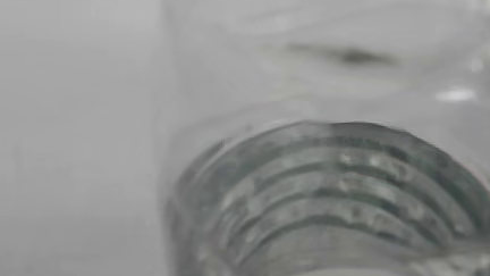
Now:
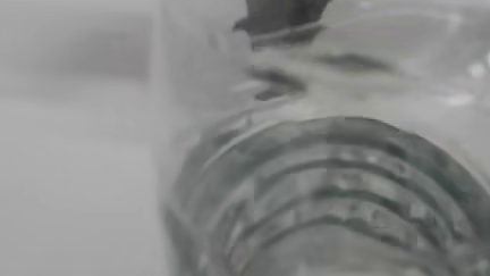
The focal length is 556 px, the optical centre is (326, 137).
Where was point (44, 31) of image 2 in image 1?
out of view
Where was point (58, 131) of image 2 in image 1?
out of view
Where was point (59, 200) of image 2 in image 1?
out of view
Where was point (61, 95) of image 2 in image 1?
out of view
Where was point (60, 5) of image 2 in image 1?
out of view
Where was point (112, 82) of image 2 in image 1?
out of view
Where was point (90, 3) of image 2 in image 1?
out of view
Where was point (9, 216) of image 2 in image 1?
out of view
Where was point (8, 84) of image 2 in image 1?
out of view
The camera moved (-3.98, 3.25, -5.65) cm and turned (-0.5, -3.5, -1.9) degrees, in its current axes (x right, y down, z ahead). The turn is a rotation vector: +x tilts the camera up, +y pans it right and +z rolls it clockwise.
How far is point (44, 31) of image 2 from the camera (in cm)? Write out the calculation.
Match in image 1: out of view, so can't triangulate
Estimated depth: about 32.0 cm
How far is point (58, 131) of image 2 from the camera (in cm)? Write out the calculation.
Match in image 1: out of view, so can't triangulate
Estimated depth: about 23.8 cm
